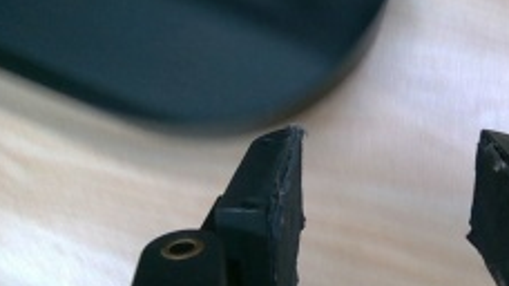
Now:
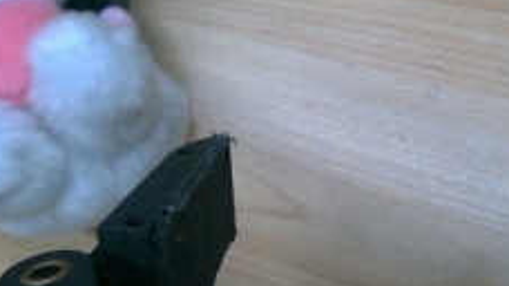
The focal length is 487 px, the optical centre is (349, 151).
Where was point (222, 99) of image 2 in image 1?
out of view
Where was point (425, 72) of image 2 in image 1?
out of view
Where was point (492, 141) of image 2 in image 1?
out of view
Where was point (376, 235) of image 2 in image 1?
out of view
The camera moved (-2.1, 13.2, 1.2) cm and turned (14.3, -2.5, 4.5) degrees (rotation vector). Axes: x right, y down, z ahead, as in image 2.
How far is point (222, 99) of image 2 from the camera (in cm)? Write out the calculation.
Same point in image 1: out of view, so can't triangulate
Depth by eye: about 14.6 cm
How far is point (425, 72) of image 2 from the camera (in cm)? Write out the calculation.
Same point in image 1: out of view, so can't triangulate
Depth by eye: about 14.7 cm
